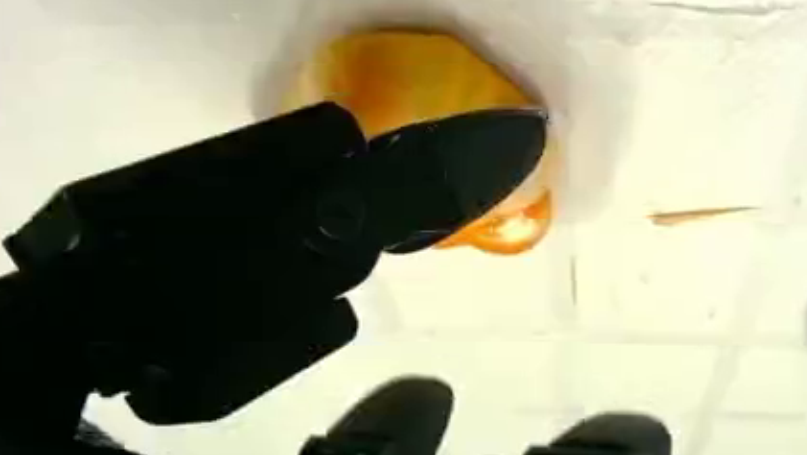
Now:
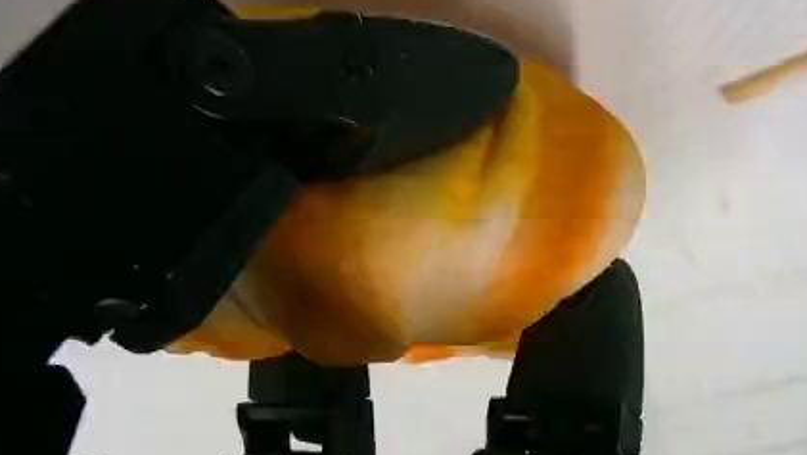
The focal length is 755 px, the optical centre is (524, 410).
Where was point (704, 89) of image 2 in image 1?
[637, 211]
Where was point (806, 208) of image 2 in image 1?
[692, 296]
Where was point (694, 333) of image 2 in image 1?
[611, 360]
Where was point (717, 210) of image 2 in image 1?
[639, 283]
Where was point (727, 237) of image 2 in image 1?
[642, 301]
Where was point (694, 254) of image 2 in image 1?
[620, 306]
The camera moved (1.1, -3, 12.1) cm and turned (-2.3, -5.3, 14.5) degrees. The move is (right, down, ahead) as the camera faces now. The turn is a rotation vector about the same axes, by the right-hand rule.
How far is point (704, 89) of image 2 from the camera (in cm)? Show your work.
Match in image 1: (637, 211)
Lens distortion: small
Without the rotation = (637, 211) rotated by (2.3, 5.3, -14.5) degrees = (651, 144)
Parallax in y = 144 - 89 = 55 px
Pixels from centre = 144 - 410 = -266 px
Depth = (focal length * move down - pixels from centre * move ahead) / parallax = (755 * (-3) - (-266) * 12.1) / 55 = (-2265 - (-3218.6)) / 55 = 953.6 / 55 = 17.3 cm
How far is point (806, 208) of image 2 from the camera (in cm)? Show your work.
Match in image 1: (692, 296)
Lens distortion: small
Without the rotation = (692, 296) rotated by (2.3, 5.3, -14.5) degrees = (729, 213)
Parallax in x = 729 - 806 = -77 px
Pixels from centre = 729 - 524 = 205 px
Depth = (focal length * move right - pixels from centre * move ahead) / parallax = (755 * 1.1 - 205 * 12.1) / (-77) = (830.5 - 2480.5) / (-77) = -1650 / (-77) = 21.4 cm
